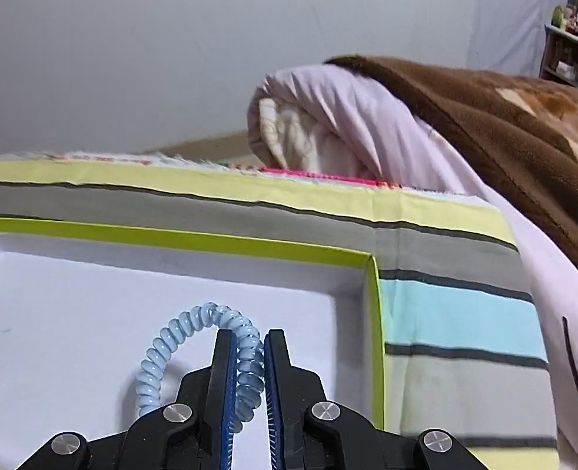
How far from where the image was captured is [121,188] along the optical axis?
283 millimetres

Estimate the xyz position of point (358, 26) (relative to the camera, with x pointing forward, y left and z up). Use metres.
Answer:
(1.166, -0.274, 0.767)

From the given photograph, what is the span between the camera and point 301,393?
3.30 inches

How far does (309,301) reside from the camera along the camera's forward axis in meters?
0.20

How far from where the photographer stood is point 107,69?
96.9 cm

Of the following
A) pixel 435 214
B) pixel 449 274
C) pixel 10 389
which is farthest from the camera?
pixel 435 214

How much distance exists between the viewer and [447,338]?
7.23 inches

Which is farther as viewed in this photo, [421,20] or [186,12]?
[421,20]

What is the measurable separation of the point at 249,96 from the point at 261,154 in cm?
73.0

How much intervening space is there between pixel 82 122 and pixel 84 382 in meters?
1.17

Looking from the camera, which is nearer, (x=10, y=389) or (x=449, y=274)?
(x=10, y=389)

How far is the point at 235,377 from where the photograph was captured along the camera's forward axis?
0.328 ft

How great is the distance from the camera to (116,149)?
1159 millimetres

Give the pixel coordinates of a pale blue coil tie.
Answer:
(190,333)

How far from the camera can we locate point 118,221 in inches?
10.01

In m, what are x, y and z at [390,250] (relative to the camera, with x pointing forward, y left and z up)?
(0.236, -0.068, -0.010)

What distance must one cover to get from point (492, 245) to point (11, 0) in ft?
4.23

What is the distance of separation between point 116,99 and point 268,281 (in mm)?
1114
